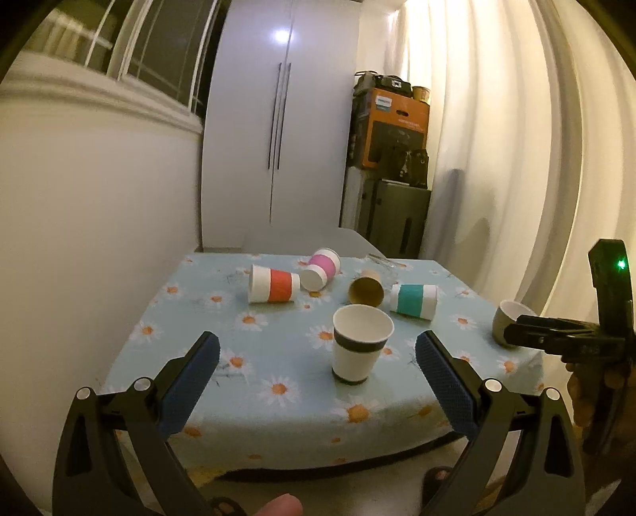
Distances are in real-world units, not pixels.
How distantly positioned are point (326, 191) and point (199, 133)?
3.230ft

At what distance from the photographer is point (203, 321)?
0.376m

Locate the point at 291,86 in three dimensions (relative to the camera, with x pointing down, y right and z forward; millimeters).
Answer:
(-1195, -188, 1313)

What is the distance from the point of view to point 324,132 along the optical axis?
1.493 metres

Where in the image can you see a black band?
(359,344)

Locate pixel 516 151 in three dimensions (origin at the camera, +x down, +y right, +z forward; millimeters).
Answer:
(-494, 848, 716)

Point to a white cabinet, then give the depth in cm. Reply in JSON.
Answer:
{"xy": [278, 119], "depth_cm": 139.8}

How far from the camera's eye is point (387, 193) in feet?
4.055

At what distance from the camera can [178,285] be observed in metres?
0.467

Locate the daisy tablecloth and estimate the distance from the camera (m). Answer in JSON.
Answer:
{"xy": [239, 349], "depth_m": 0.332}

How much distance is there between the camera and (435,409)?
0.276 m

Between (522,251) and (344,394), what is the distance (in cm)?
94.0

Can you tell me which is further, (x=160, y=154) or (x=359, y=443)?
(x=160, y=154)

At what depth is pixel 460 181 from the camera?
1.045 meters

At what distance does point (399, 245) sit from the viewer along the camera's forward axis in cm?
135.2

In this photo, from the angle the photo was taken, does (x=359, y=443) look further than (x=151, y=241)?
No

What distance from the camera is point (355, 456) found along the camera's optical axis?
0.287m

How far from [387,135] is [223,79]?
3.783ft

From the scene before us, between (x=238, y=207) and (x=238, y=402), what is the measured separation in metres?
1.532

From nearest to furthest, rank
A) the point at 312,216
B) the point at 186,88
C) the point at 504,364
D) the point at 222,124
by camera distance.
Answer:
1. the point at 504,364
2. the point at 186,88
3. the point at 222,124
4. the point at 312,216
